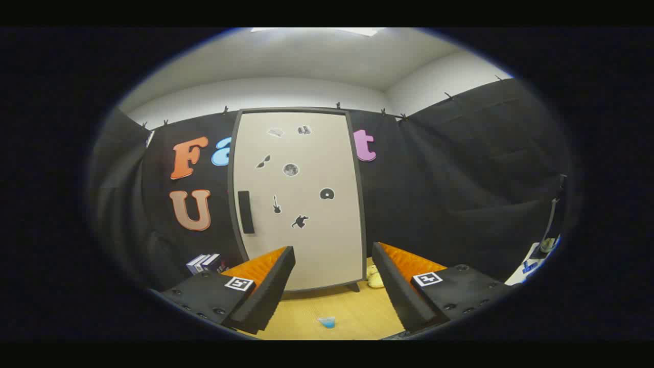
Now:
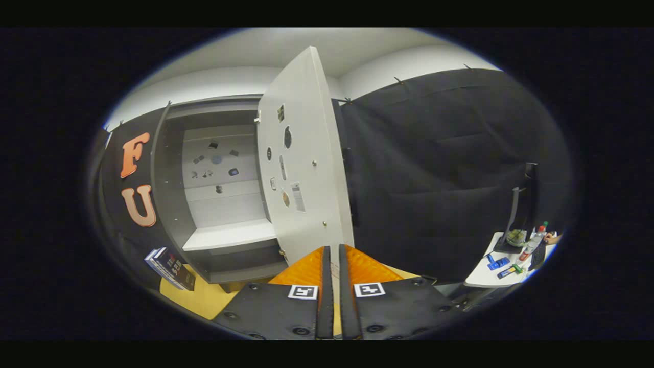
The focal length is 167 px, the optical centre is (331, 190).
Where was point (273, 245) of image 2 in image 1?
hidden
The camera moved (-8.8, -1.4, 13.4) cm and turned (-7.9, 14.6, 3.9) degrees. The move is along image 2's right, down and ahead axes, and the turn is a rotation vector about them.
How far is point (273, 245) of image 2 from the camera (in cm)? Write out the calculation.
Match in image 1: hidden, so can't triangulate
Estimated depth: about 87.0 cm
